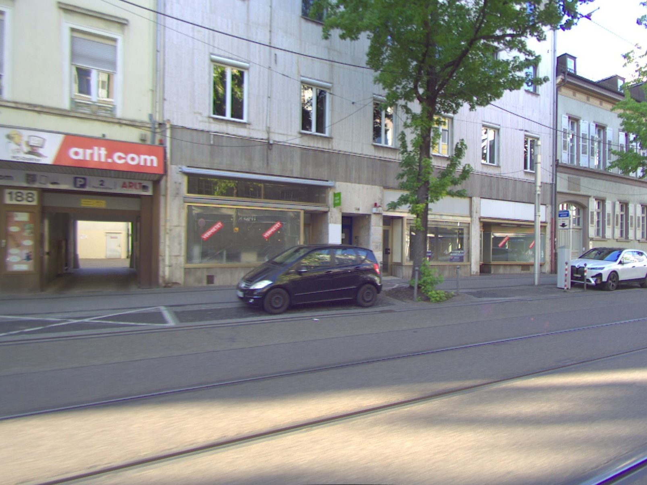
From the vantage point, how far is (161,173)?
13.0 metres

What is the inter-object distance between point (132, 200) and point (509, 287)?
12.7m

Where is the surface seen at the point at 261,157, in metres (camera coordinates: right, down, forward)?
(-2.17, -2.92, 14.43)

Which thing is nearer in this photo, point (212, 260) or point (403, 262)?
point (212, 260)

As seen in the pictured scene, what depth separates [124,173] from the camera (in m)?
12.5

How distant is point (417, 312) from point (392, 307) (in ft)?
2.93

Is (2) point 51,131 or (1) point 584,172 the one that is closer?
(2) point 51,131

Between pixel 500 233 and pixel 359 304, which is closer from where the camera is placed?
pixel 359 304

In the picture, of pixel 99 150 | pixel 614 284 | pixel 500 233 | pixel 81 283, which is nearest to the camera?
pixel 99 150

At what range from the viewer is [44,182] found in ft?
39.1

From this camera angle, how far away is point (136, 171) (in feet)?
41.5

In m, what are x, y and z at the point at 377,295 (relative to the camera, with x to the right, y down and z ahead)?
(1.52, 1.42, 10.96)

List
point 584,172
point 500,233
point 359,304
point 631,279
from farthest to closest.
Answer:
point 584,172 > point 500,233 > point 631,279 > point 359,304

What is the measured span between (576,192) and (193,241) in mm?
22096

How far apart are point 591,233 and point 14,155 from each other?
2817 cm

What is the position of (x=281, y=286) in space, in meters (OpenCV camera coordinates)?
(-1.00, 1.02, 9.69)

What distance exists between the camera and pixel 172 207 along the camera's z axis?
519 inches

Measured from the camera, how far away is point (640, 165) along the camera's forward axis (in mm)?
22269

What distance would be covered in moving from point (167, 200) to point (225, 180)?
5.10 m

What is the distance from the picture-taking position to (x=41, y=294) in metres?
9.91

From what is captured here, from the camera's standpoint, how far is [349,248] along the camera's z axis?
1201 centimetres

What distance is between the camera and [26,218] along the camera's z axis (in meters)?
11.6

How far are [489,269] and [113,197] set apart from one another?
16.6 meters
